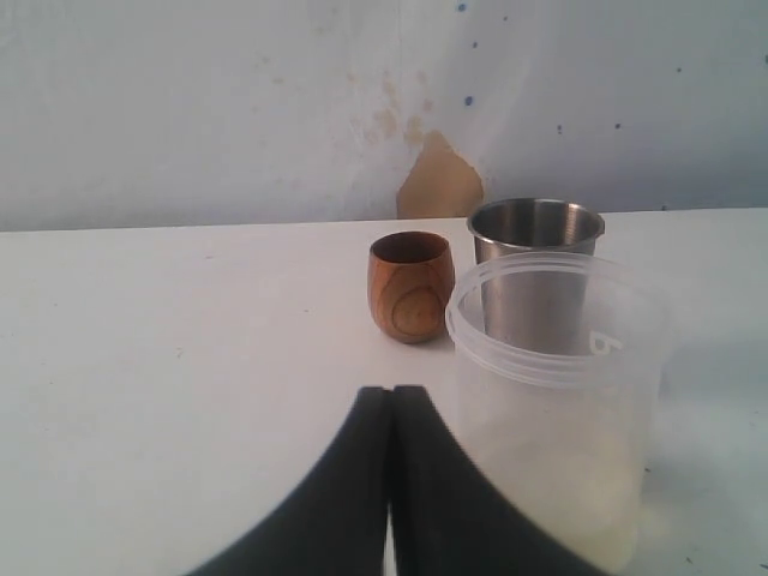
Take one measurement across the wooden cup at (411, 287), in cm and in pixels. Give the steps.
Physical span ≈ 9.1 cm
Opposite edges: (411, 232), (411, 342)
Span in pixels = 342 − 232 = 110 px
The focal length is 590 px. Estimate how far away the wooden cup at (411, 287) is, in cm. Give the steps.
Depth = focal length × physical span ÷ span in pixels = 590 × 9.1 ÷ 110 = 48.8 cm
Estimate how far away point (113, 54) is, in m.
0.692
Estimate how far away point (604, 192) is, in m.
0.746
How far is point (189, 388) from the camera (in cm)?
44.4
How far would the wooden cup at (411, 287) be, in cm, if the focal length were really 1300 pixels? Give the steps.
Depth = focal length × physical span ÷ span in pixels = 1300 × 9.1 ÷ 110 = 107.5 cm
